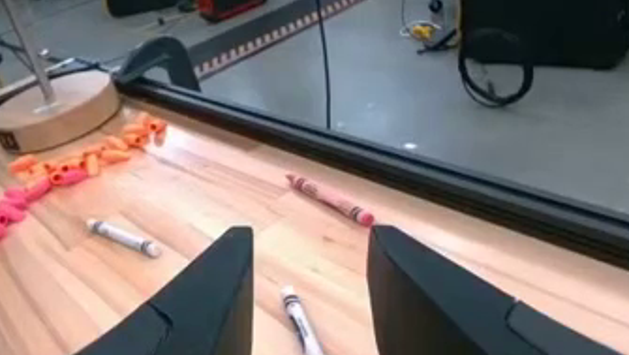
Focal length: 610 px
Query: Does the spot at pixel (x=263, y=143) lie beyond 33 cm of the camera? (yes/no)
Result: Yes
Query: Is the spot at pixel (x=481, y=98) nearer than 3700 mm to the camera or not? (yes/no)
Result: Yes
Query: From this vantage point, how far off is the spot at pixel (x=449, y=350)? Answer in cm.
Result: Maybe 7.5 cm.
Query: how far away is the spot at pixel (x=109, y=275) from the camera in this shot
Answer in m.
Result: 0.402 m or so.
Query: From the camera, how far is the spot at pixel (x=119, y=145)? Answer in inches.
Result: Roughly 22.6 in.
